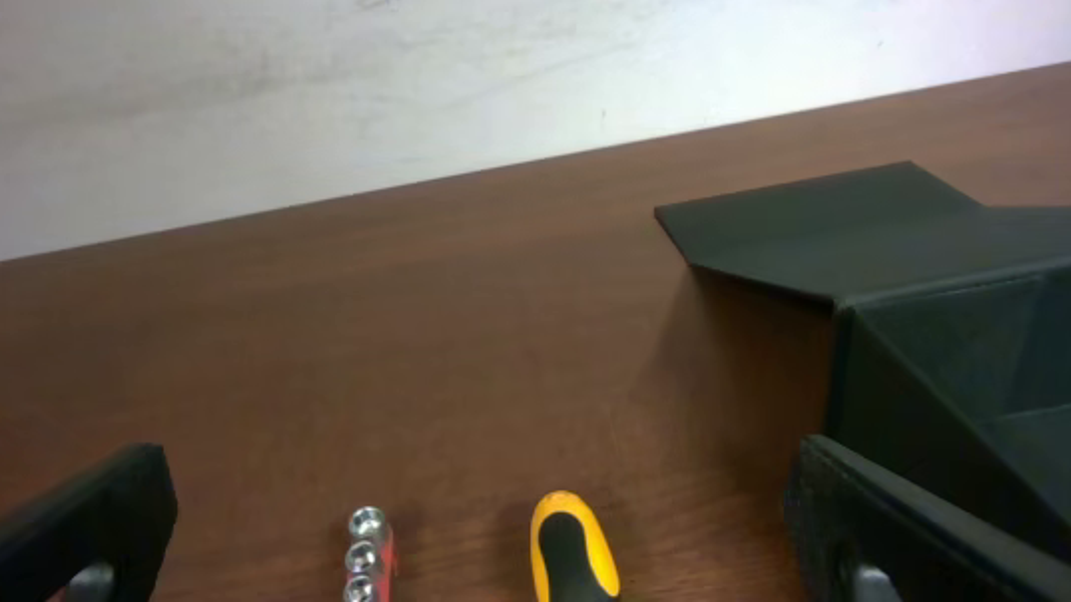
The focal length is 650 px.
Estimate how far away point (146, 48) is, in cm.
55.2
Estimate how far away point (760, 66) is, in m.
0.608
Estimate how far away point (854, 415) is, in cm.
25.6
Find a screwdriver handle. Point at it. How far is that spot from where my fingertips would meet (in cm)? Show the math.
Where the fingertips would meet: pixel (477, 474), depth ≈ 9.5 cm
Screwdriver handle: pixel (575, 573), depth ≈ 22.8 cm
Ahead = object depth − fingertip depth = 22.8 − 9.5 = 13.3 cm
Right of the fingertips ≈ 3.3 cm
Down from the fingertips ≈ 8.3 cm
Distance = √(ahead² + right² + down²) = √(13.3² + 3.3² + 8.3²) = 16.0 cm
